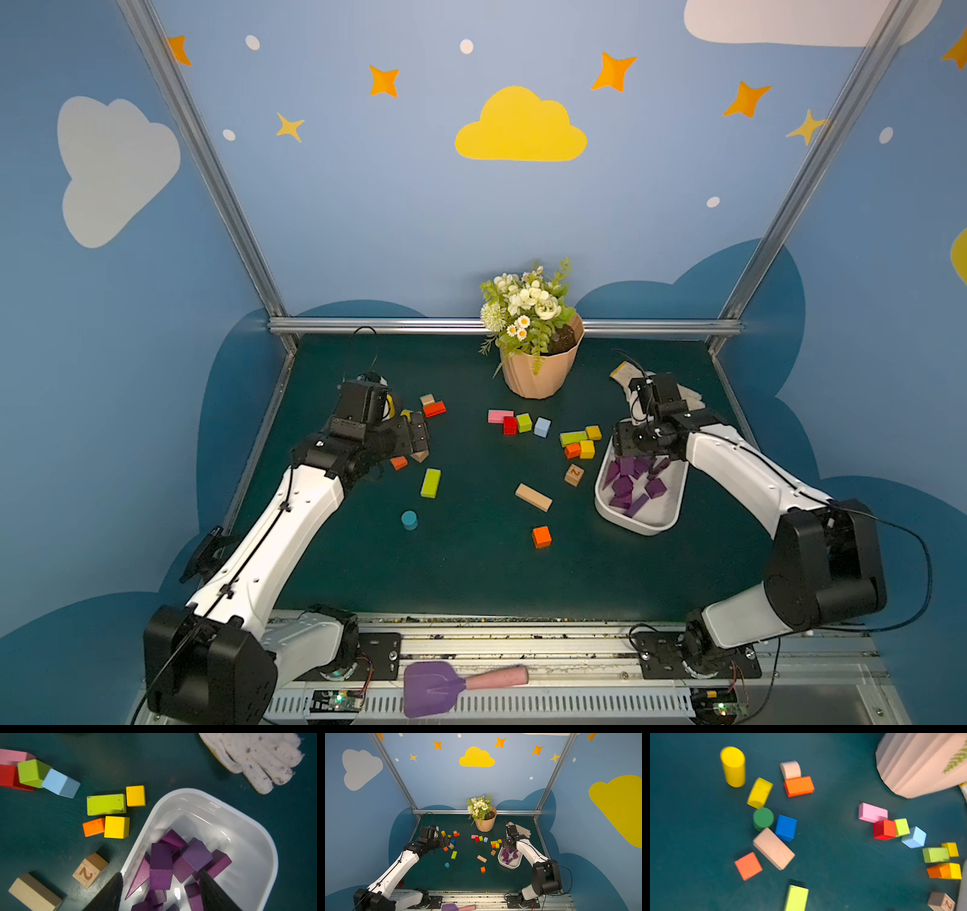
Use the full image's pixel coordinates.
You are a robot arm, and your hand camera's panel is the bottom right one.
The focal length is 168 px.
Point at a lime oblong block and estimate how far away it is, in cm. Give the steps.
Position in the image: (794, 908)
Edges: (784, 904), (805, 909)
Span in pixels = √((805 − 784)² + (909 − 904)²) = 22 px
Actual span ≈ 3.2 cm
Distance from the camera = focal length × actual span ÷ span in pixels = 168 × 3.2 ÷ 22 = 24.4 cm
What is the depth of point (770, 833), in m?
0.254
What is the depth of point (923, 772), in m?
0.301
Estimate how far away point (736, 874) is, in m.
0.255
